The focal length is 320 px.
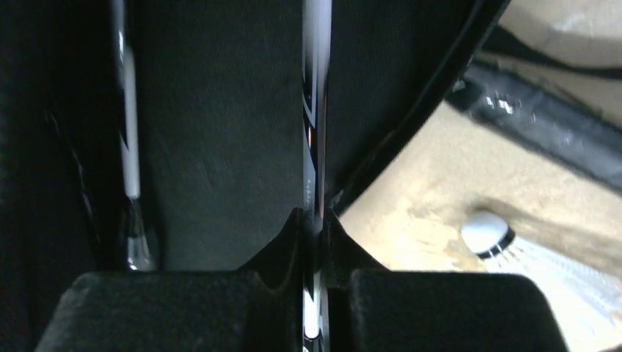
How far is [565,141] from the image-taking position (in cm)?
12.0

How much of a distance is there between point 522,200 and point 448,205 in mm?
42

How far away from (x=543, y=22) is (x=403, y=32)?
0.184ft

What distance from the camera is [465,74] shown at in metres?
0.115

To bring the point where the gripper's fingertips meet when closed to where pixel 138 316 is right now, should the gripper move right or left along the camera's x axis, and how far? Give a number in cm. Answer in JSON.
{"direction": "left", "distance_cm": 1.6}

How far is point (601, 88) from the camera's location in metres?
0.135

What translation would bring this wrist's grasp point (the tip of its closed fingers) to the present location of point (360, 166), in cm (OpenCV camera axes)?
(3.2, -2.6, 7.0)

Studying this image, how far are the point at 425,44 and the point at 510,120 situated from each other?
2.15 inches

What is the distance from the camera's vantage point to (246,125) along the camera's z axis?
23.2 cm

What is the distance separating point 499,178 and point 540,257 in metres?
0.050

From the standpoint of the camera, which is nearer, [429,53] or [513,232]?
[429,53]

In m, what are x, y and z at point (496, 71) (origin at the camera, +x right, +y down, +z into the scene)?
(0.064, -0.039, 0.113)

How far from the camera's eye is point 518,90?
0.115 m

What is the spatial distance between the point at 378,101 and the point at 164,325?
0.168m

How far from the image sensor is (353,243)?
10.0cm

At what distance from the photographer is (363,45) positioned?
15.9 centimetres

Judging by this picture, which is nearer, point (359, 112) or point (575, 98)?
point (575, 98)

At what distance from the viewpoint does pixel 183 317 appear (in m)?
0.032

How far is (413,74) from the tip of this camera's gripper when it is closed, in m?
0.087

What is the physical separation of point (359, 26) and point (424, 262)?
0.188m

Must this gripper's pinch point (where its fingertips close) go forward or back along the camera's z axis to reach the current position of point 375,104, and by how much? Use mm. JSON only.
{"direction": "forward", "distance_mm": 32}

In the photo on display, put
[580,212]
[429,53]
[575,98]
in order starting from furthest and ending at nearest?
1. [580,212]
2. [429,53]
3. [575,98]

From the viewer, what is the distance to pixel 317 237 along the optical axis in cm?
10.8

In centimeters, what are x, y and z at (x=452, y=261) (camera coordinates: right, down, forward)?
(10.5, 6.2, 24.6)

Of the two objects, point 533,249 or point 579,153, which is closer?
point 579,153

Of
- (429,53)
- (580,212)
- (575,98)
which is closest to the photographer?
(575,98)

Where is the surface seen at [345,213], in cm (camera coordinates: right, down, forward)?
(2.3, 2.6, 26.0)
